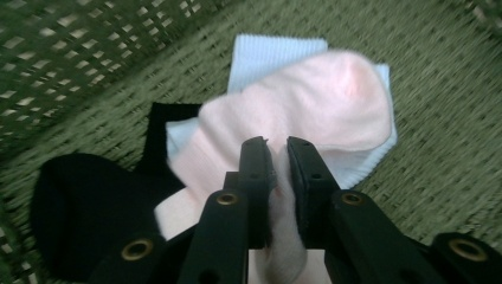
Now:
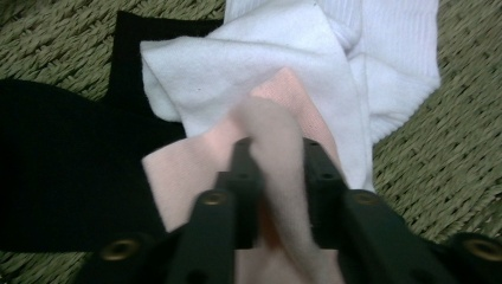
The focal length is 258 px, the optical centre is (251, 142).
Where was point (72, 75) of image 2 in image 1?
[118, 146]
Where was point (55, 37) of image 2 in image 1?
[108, 120]
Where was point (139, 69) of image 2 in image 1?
[164, 140]
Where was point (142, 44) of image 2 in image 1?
[167, 123]
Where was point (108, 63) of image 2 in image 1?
[143, 136]
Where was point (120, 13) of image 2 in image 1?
[153, 103]
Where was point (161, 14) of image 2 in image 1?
[181, 100]
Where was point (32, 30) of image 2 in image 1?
[94, 116]
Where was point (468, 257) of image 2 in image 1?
on the gripper
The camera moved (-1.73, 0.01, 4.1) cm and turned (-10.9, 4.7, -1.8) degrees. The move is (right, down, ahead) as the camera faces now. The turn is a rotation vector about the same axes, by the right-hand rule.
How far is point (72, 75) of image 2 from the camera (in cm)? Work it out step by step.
Same point in image 1: (118, 146)
Lens distortion: small
With the camera's turn undone = (118, 146) rotated by (10.9, -4.7, 1.8) degrees = (88, 91)
Parallax in x = 88 - 72 = 16 px
Pixels from centre = 88 - 251 = -163 px
Depth = (focal length · move right - pixels from centre · move ahead) / parallax = (258 · (-1.73) - (-163) · 4.1) / 16 = (-446.34 - (-668.3)) / 16 = 221.96 / 16 = 13.9 cm
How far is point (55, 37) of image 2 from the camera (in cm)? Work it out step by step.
Same point in image 1: (108, 120)
Lens distortion: small
With the camera's turn undone = (108, 120) rotated by (10.9, -4.7, 1.8) degrees = (74, 61)
Parallax in y = 61 - 37 = 24 px
Pixels from centre = 61 - 142 = -81 px
Depth = (focal length · move down - pixels from centre · move ahead) / parallax = (258 · 0.01 - (-81) · 4.1) / 24 = (2.58 - (-332.1)) / 24 = 334.68 / 24 = 13.9 cm
